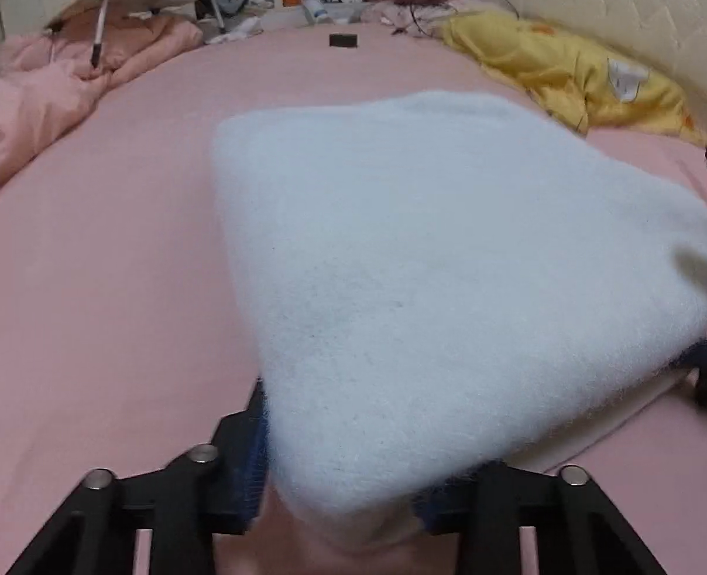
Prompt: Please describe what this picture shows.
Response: A black two-fingered gripper is positioned at a folded, fluffy white cloth on a bed with a pink sheet, with other bedding and assorted items in the background.

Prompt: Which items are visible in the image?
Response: A white fluffy cloth, a pink sheet, a yellow patterned fabric, a bunched pink cover, a small dark block and black gripper fingers are visible.

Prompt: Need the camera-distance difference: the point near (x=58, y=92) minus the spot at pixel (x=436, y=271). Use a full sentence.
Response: Along the depth axis, the point near (x=58, y=92) lies beyond the spot at pixel (x=436, y=271) by 337 mm.

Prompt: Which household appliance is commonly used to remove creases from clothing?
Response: An iron.

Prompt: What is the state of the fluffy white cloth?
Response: It is folded.

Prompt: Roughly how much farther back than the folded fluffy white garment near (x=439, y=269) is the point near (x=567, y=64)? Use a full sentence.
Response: Taking the folded fluffy white garment near (x=439, y=269) as the reference, the point near (x=567, y=64) is farther away by 274 mm.

